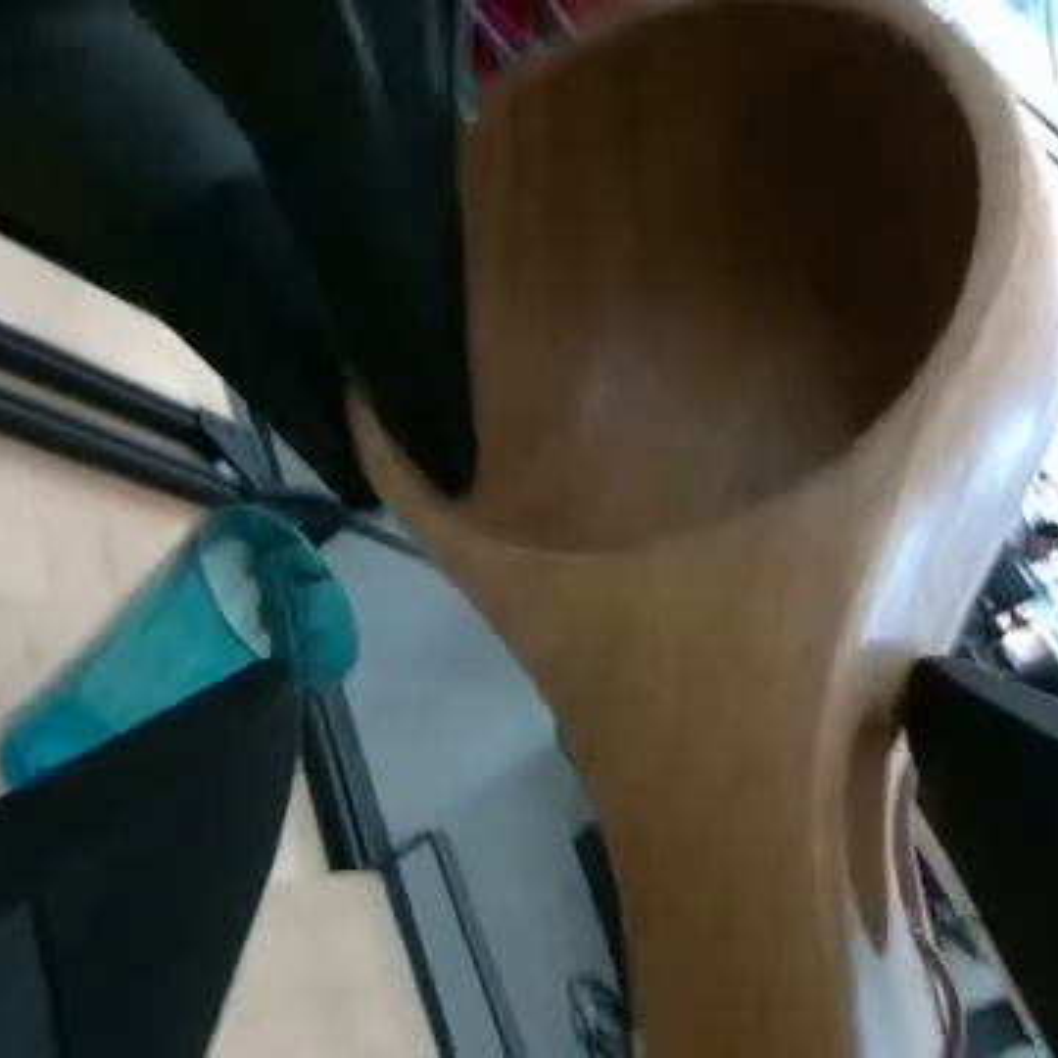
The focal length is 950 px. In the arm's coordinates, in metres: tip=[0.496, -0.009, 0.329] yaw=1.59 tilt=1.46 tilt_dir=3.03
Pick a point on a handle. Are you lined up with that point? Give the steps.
Handle: at (800, 824)
Spot straight below the gripper: (601, 695)
Error right in the picture ≈ 0.012 m
Error up in the picture ≈ -0.020 m
Picture right, in the arm's axes = (cos(yaw), sin(yaw)) = (cos(1.59), sin(1.59)) = (-0.019, 1.000)
Picture up, in the arm's axes = (-sin(yaw), cos(yaw)) = (-1.000, -0.019)
Move = error right * picture right + error up * picture up = 0.012 * (-0.019, 1.000) + (-0.020) * (-1.000, -0.019) = (0.020, 0.012) m
Target = tip + move = (0.496, -0.009) + (0.020, 0.012) = (0.516, 0.003) m
Distance to move = sqrt(0.020^2 + 0.012^2) = 0.023 m
Lined up (within 0.02 m)? 0.023 >= 0.02, so no
